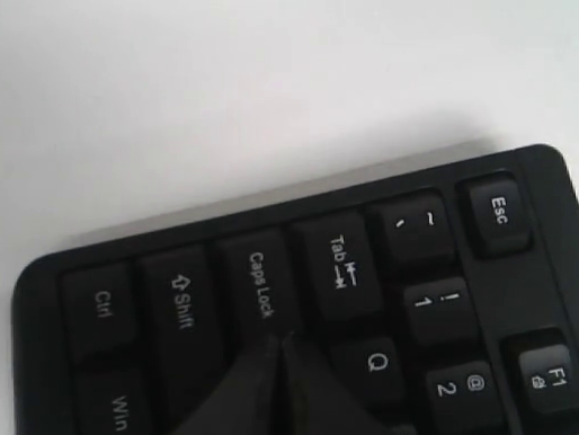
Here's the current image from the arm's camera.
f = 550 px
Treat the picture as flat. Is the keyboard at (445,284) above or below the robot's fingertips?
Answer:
above
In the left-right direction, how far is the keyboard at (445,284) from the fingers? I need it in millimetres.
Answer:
38 millimetres right
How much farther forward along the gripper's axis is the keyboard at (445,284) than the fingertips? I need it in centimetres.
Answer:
1.6 centimetres
